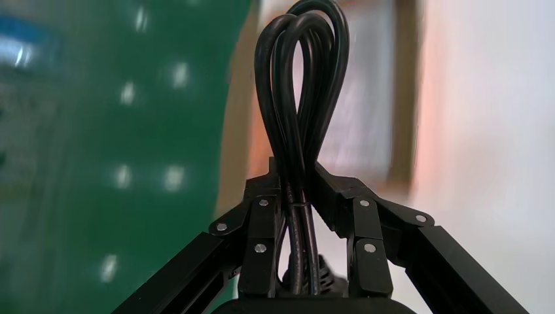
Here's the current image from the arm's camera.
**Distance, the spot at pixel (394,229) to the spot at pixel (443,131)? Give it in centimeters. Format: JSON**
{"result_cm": 21.7}

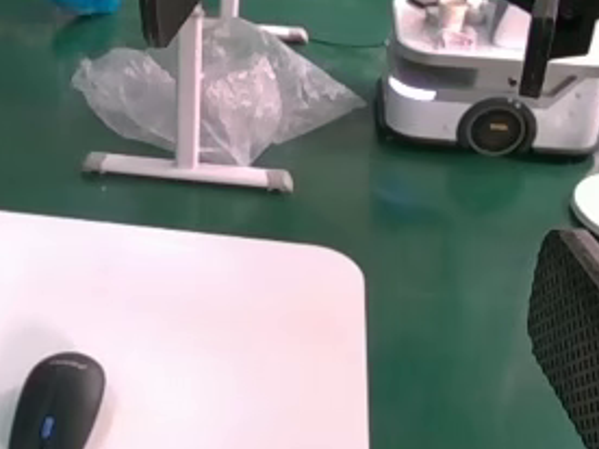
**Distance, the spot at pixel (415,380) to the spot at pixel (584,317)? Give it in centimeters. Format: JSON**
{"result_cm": 144.5}

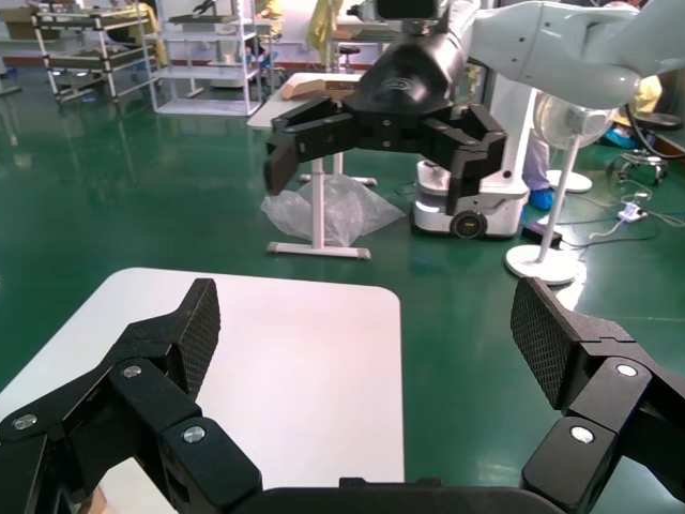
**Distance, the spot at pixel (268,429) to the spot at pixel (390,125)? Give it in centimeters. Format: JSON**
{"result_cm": 45.3}

